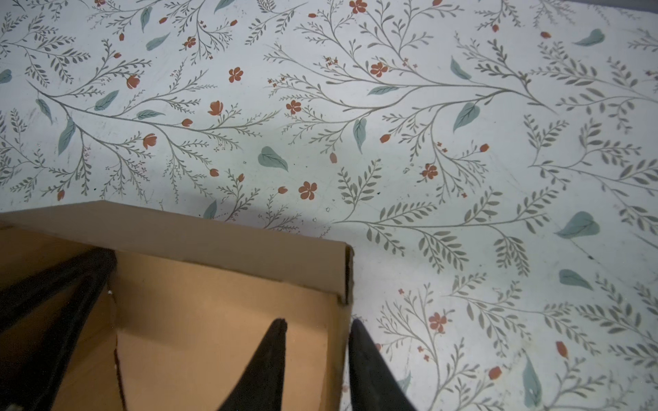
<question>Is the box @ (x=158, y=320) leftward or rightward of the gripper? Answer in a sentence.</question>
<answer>Aligning the TCP with the box @ (x=158, y=320) requires a shift to the left.</answer>
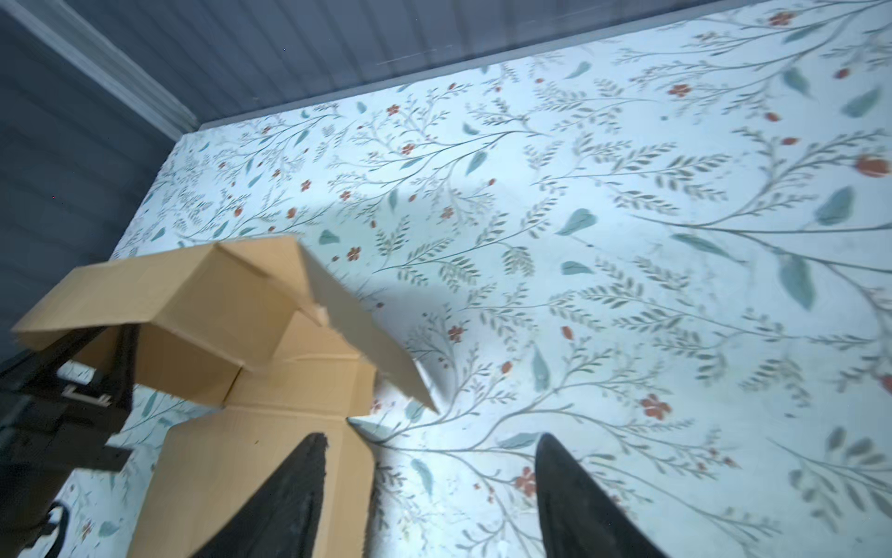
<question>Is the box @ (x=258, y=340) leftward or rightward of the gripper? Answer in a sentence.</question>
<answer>Aligning the TCP with the box @ (x=258, y=340) requires a shift to the left.</answer>
